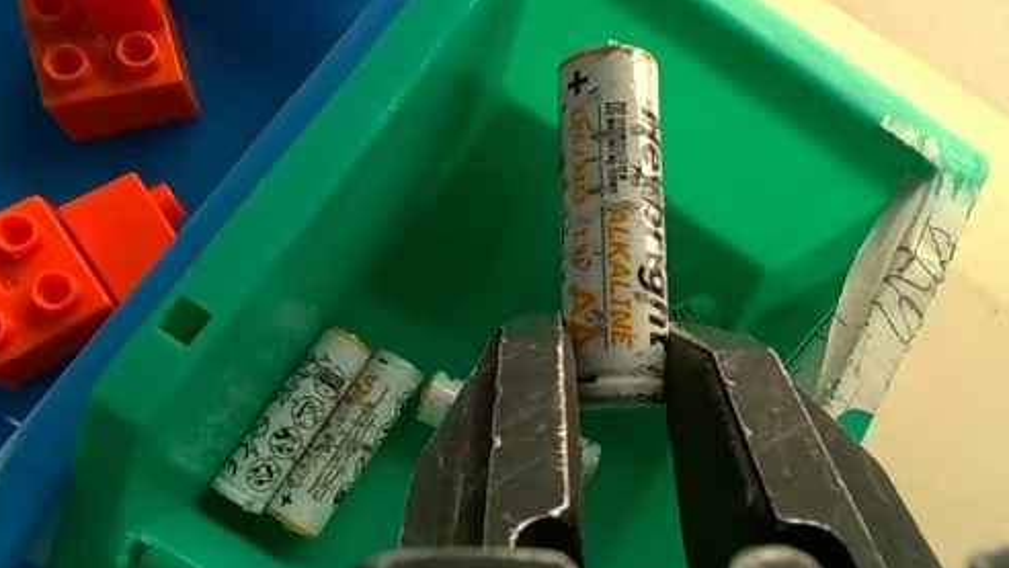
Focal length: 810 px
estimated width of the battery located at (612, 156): 1.4 centimeters
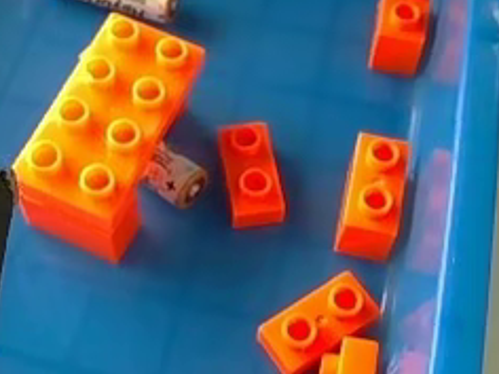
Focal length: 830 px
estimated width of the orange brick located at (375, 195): 1.6 centimeters
